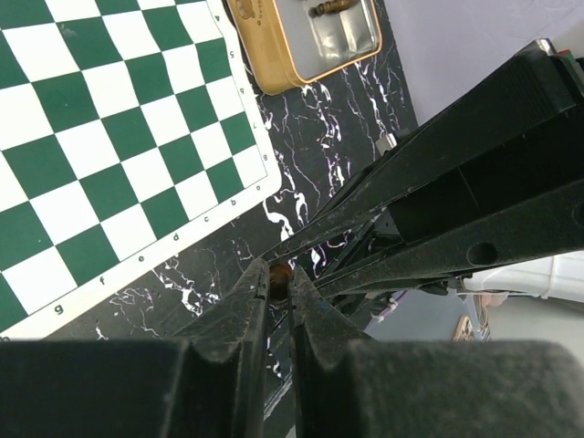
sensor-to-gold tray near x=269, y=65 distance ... 16.0 inches
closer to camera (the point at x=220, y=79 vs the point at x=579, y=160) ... the point at x=579, y=160
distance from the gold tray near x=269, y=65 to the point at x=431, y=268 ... 12.7 inches
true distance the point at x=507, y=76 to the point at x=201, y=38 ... 12.6 inches
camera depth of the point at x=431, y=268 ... 5.8 inches
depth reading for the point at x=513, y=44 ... 22.8 inches
